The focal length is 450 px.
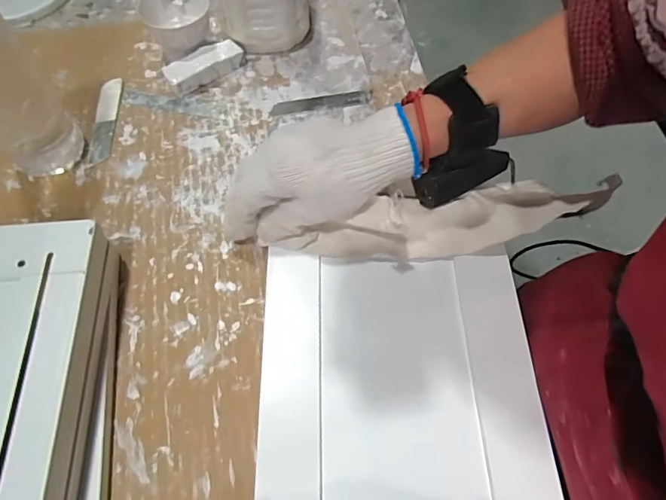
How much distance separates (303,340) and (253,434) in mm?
68

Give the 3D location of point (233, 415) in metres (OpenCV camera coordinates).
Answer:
(-0.065, 0.108, 0.296)

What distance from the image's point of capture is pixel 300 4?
418mm

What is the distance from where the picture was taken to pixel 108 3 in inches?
20.16

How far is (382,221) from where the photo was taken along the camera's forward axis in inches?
12.69

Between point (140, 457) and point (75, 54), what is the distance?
0.401m

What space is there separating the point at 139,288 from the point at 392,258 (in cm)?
19.0

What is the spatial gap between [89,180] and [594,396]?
399mm

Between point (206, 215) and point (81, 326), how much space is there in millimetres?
125

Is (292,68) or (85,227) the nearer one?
(85,227)

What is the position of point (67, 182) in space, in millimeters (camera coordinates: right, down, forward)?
(-225, -57, 384)

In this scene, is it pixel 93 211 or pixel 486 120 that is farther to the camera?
pixel 93 211

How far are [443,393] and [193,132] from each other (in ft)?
0.999

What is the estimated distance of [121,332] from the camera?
1.055ft

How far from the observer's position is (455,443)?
28.3cm

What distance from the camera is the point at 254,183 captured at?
0.990ft

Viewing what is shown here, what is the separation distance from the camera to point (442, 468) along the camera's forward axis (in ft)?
0.907

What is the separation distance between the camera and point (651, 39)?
24.4 cm

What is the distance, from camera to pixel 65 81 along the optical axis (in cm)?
43.8

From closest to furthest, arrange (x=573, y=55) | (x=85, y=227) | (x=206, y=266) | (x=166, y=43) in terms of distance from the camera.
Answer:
(x=573, y=55)
(x=85, y=227)
(x=206, y=266)
(x=166, y=43)

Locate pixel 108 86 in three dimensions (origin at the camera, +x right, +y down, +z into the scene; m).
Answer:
(-0.213, -0.155, 0.430)

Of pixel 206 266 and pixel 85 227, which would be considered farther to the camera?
pixel 206 266

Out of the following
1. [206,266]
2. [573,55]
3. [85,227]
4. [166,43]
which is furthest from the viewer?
[166,43]
